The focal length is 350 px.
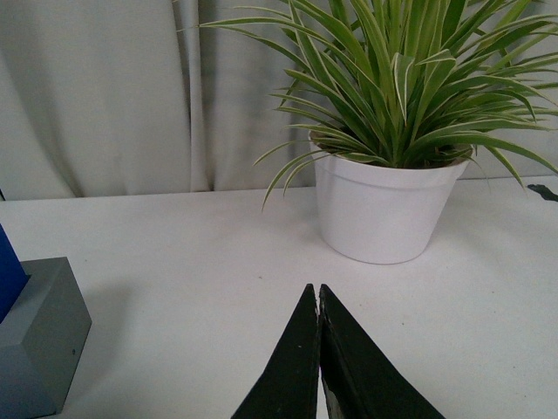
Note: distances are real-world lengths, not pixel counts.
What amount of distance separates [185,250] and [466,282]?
334 millimetres

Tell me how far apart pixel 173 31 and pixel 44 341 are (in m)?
0.360

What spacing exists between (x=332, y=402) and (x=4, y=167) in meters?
0.612

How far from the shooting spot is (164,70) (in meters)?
0.447

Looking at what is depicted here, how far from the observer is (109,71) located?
17.66 inches

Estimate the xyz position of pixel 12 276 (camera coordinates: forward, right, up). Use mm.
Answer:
(248, -192, -45)

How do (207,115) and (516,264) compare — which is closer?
(516,264)

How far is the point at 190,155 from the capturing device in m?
0.530

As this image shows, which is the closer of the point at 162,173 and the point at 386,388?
the point at 386,388

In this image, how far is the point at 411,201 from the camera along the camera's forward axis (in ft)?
1.156

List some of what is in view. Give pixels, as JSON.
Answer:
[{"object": "green striped plant", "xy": [401, 113]}]

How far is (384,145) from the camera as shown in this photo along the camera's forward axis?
1.277 feet

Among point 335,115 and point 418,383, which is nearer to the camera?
point 418,383

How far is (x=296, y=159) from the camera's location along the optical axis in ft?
1.127

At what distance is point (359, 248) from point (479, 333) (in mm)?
145

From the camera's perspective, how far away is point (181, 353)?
0.306m

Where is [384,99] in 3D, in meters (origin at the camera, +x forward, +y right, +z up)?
(0.335, 0.101, 0.110)

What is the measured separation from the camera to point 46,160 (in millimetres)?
506
